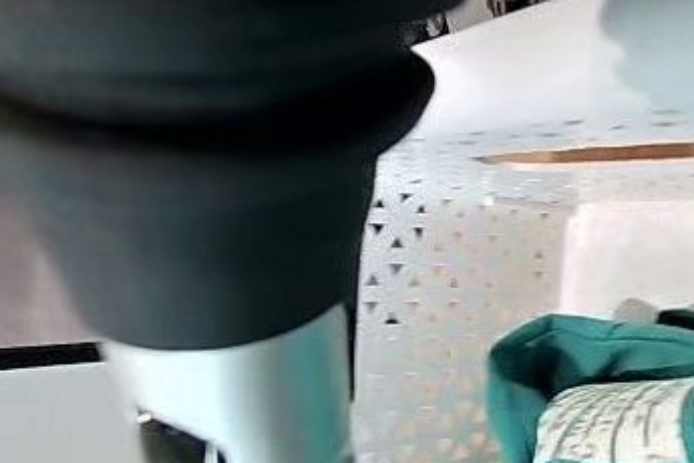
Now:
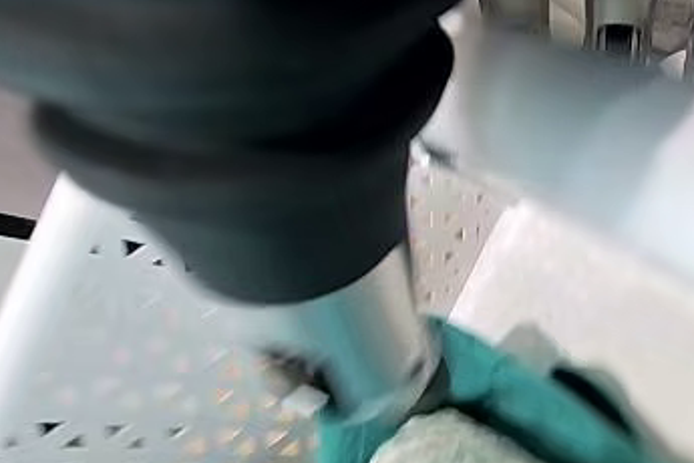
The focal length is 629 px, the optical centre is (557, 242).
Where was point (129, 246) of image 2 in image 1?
hidden
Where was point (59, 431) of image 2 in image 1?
out of view
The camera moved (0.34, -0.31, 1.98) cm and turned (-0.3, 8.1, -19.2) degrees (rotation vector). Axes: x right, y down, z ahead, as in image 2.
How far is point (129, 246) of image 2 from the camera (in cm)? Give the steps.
Same point in image 1: hidden, so can't triangulate
Estimated depth ≈ 14.9 cm
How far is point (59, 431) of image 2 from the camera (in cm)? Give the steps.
Same point in image 1: out of view, so can't triangulate
Estimated depth ≈ 15.2 cm
